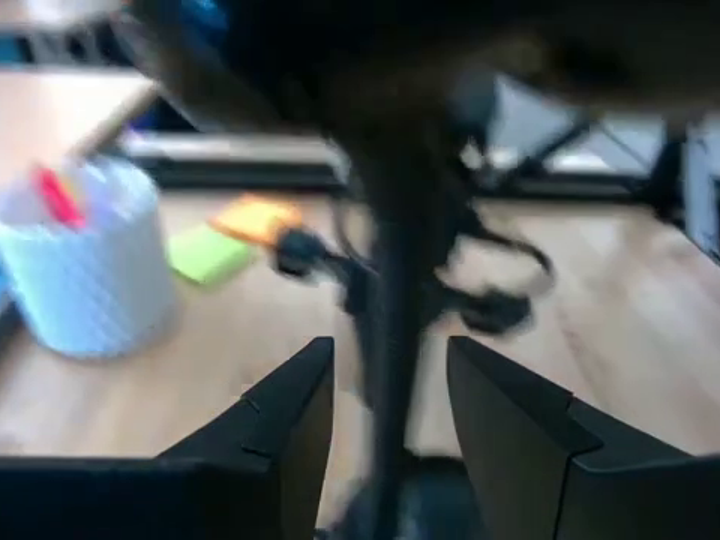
**Estimate how far from the lens the point at x=702, y=171 is.**
24.0 in

**Estimate how far from the lens the point at x=39, y=437 is.**
13.1 in

**Estimate how far from the lens the point at x=231, y=165 is.**
26.2 in

**Estimate how far from the lens the point at x=468, y=249 is.**
22.2 in

**Estimate how far from the lens the point at x=47, y=179 is.**
14.8 in

